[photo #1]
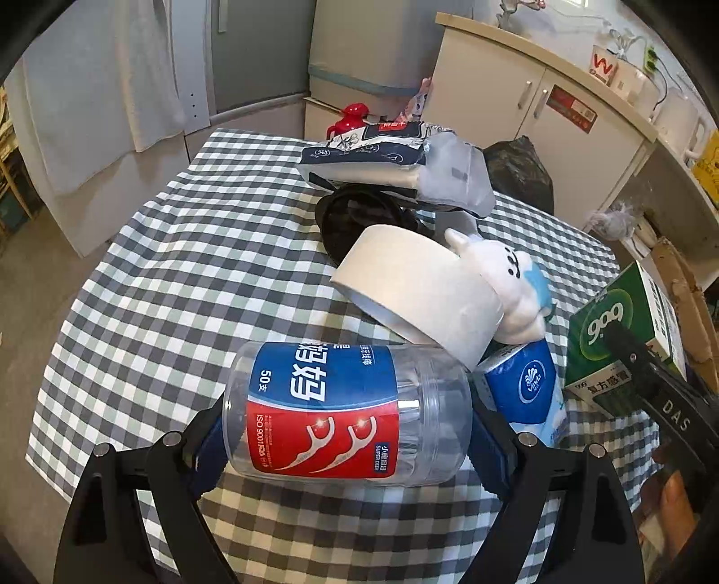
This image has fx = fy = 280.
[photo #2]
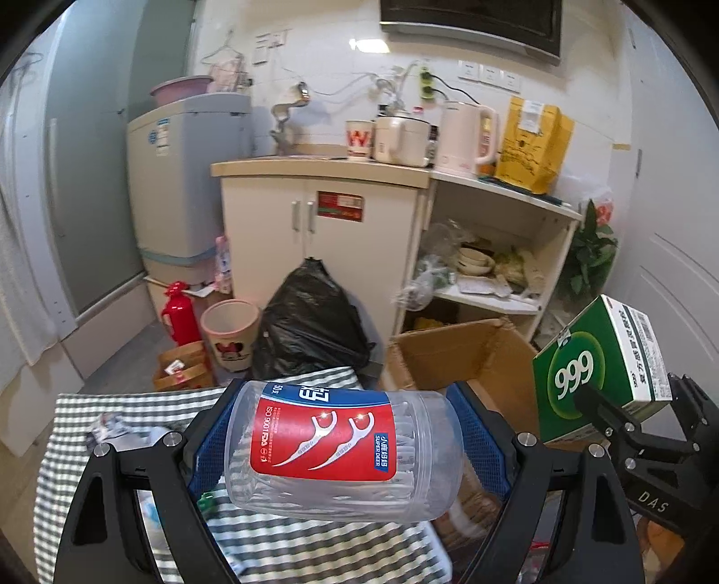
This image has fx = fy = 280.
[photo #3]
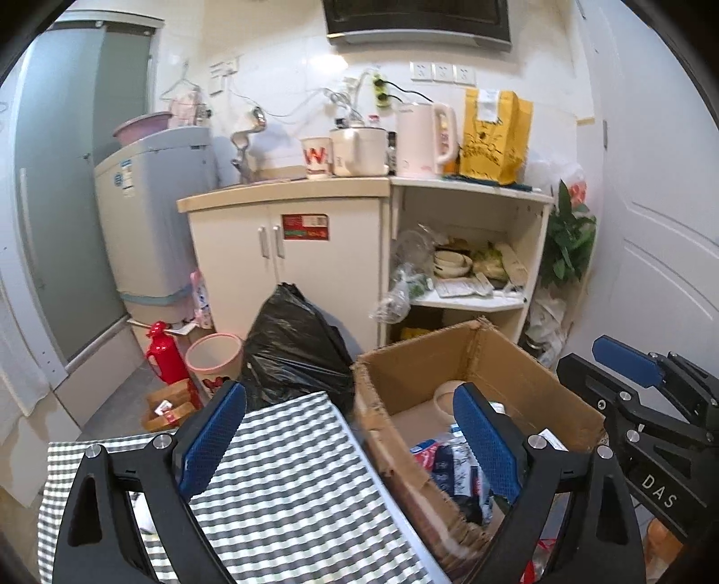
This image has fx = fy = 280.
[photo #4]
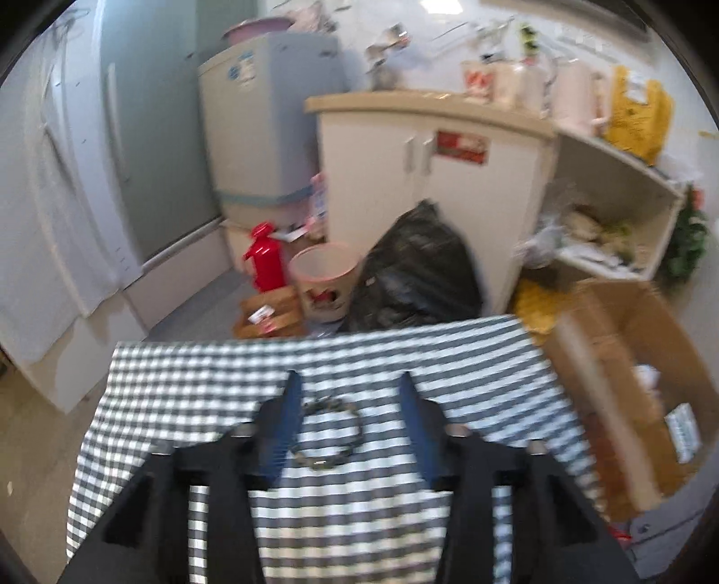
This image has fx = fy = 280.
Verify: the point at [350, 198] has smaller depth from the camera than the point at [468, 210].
No.
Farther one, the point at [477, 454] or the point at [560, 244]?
The point at [560, 244].
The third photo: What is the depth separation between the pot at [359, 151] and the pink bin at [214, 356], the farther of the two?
Around 35.8 cm.
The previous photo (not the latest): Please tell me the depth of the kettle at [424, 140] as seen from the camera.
Around 66.3 cm.
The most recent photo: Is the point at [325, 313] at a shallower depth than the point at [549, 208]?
No.
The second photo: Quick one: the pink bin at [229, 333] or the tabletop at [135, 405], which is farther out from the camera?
The pink bin.
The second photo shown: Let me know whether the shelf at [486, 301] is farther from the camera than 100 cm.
No.
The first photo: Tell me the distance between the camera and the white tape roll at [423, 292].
Around 10.0 cm.
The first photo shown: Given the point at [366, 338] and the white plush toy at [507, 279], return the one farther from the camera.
The point at [366, 338].
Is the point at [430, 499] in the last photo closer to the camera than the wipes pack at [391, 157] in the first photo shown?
No.
